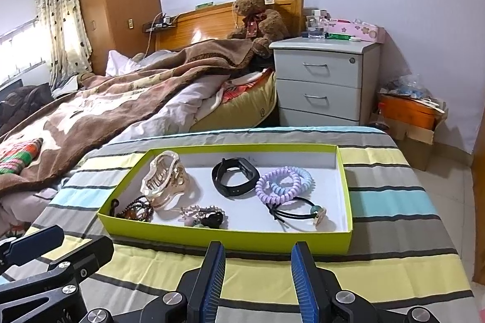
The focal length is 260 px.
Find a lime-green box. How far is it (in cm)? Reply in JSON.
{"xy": [330, 239], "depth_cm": 21.0}
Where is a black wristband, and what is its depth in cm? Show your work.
Pixel: (242, 164)
Opposite edges: (219, 192), (249, 162)
Apparent span = sqrt((249 - 219)^2 + (192 - 162)^2) = 42 px
Physical span: about 5.4 cm
Depth = focal length * physical span / apparent span = 260 * 5.4 / 42 = 33.4 cm
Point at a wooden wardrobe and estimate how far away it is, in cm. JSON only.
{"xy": [104, 3], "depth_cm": 142.9}
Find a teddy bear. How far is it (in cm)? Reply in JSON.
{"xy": [263, 26], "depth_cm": 102.7}
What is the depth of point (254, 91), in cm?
103.8
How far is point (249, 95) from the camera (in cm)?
102.0
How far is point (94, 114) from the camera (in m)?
0.90
